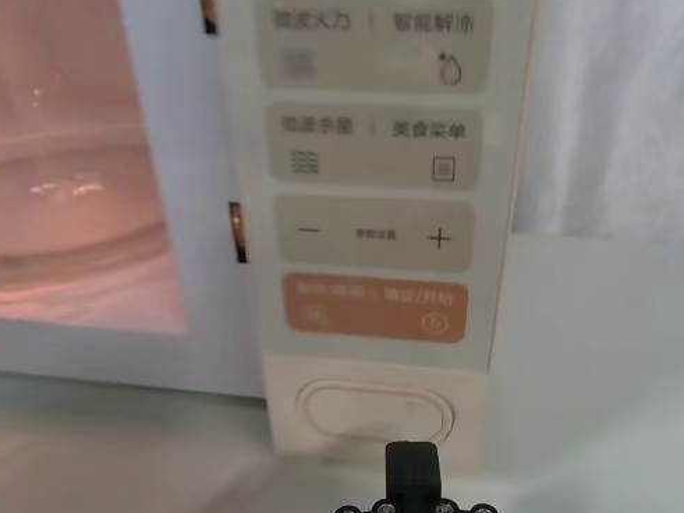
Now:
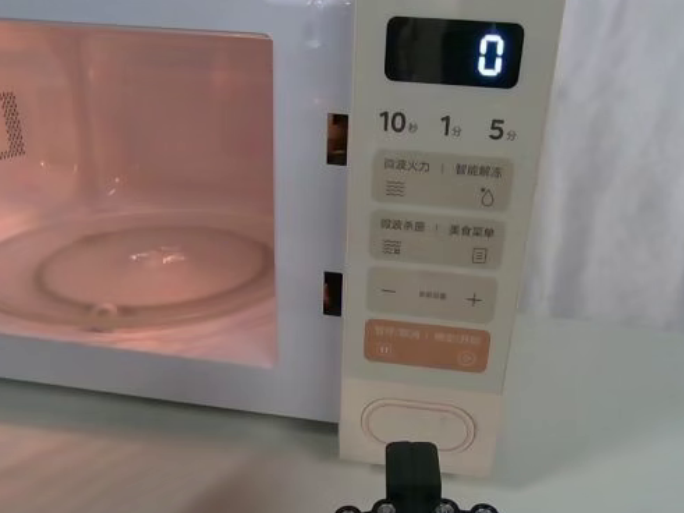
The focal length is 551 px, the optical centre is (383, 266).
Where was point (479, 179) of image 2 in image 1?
[435, 37]
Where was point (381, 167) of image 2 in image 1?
[269, 28]
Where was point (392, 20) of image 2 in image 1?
out of view
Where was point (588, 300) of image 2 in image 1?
[609, 213]
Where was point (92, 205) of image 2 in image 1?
[2, 127]
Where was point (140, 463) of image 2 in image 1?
[21, 464]
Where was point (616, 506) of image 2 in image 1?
[648, 498]
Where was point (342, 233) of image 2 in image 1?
[227, 144]
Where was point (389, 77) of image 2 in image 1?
out of view
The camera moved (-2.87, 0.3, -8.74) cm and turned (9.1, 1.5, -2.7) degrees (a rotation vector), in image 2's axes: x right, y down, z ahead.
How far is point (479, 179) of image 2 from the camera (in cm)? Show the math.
In image 1: (435, 37)
Lens distortion: small
Without the rotation = (435, 37) rotated by (-9.1, -1.5, 2.7) degrees = (426, 137)
Shift in x = 426 - 479 = -53 px
Pixels from centre = 426 - 383 = 43 px
Depth = (focal length * move right - pixels from centre * move ahead) / shift = (551 * (-2.87) - 43 * (-8.74)) / (-53) = (-1581.37 - (-375.82)) / (-53) = -1205.55 / (-53) = 22.7 cm
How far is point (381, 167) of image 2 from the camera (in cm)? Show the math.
In image 1: (269, 28)
Lens distortion: small
Without the rotation = (269, 28) rotated by (-9.1, -1.5, 2.7) degrees = (269, 120)
Shift in x = 269 - 381 = -112 px
Pixels from centre = 269 - 383 = -114 px
Depth = (focal length * move right - pixels from centre * move ahead) / shift = (551 * (-2.87) - (-114) * (-8.74)) / (-112) = (-1581.37 - 996.36) / (-112) = -2577.73 / (-112) = 23.0 cm
